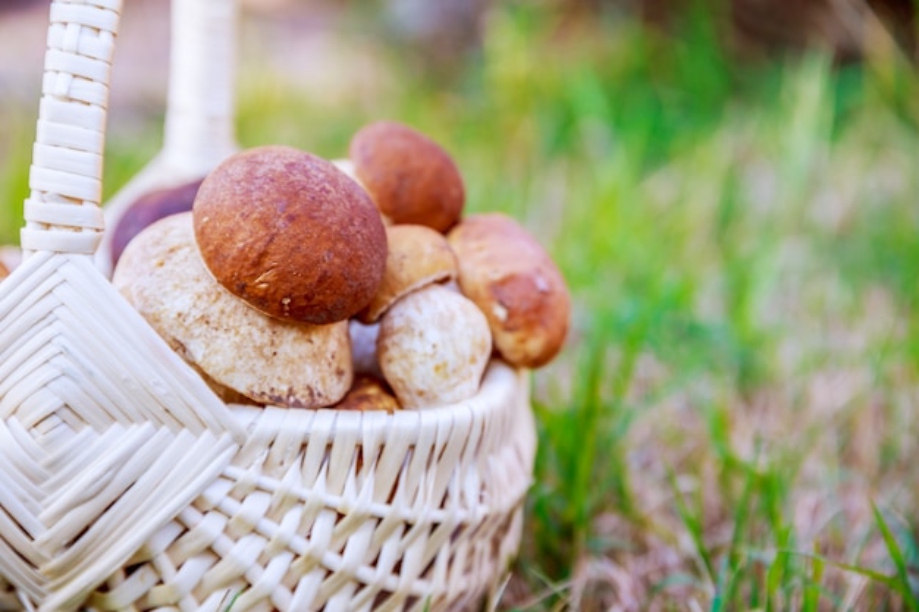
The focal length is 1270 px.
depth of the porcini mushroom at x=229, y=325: 432 mm
